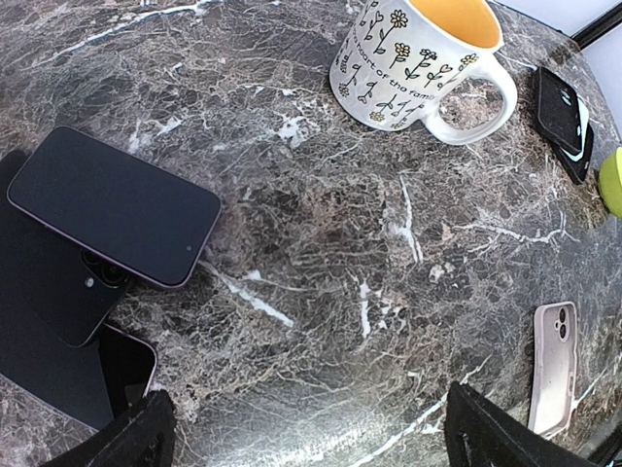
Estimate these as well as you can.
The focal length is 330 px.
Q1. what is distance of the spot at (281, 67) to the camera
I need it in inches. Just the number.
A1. 10.0

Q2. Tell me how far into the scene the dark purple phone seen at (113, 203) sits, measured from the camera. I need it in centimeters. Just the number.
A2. 18.6

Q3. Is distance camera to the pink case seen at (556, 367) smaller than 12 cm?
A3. no

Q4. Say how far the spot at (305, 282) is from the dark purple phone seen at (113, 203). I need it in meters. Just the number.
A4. 0.137

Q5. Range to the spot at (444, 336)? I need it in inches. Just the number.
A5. 9.6

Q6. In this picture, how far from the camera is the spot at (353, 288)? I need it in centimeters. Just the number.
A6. 23.3

